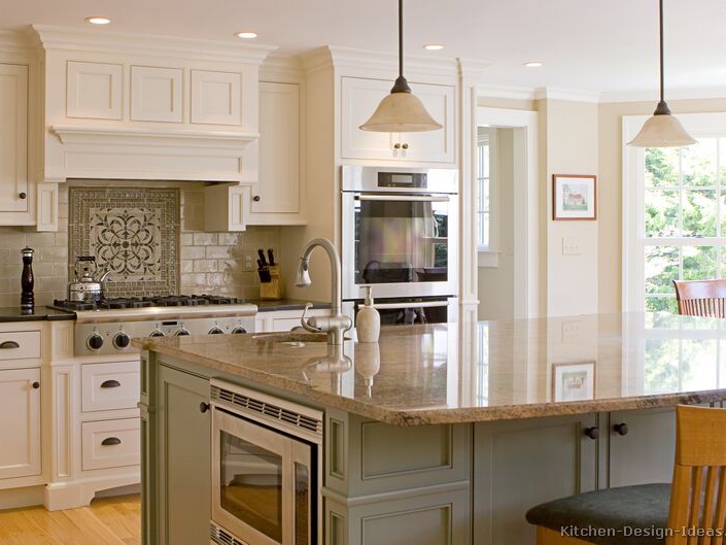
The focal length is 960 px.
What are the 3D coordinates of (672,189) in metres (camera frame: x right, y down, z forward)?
(2.22, -0.60, 6.89)

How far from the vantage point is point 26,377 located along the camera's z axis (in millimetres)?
4491

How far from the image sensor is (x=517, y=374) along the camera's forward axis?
2.39 metres

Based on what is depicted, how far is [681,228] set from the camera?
22.6 ft

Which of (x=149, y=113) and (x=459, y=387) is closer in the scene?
(x=459, y=387)

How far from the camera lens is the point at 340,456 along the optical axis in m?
2.11

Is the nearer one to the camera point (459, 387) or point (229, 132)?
point (459, 387)

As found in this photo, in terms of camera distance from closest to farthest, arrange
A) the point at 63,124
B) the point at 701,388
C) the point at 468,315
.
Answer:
the point at 701,388 < the point at 63,124 < the point at 468,315

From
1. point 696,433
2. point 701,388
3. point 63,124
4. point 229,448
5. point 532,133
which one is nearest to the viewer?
point 696,433

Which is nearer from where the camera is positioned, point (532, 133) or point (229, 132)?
point (229, 132)

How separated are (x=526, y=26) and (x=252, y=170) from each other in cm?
162

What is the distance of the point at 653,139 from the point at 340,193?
6.57 feet

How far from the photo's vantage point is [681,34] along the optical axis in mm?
4972

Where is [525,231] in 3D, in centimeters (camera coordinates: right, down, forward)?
(114, -29, 671)

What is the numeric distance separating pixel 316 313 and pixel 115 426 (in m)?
1.20

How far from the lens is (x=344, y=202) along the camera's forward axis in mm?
5269

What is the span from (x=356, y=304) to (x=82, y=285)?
1.47 m

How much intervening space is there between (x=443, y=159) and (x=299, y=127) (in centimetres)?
86

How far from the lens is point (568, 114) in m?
6.71

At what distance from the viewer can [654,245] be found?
274 inches

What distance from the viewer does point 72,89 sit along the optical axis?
4.69 m

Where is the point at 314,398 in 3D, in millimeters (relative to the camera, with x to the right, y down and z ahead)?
(-109, 282, 2145)

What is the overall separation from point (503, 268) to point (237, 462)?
4510 millimetres
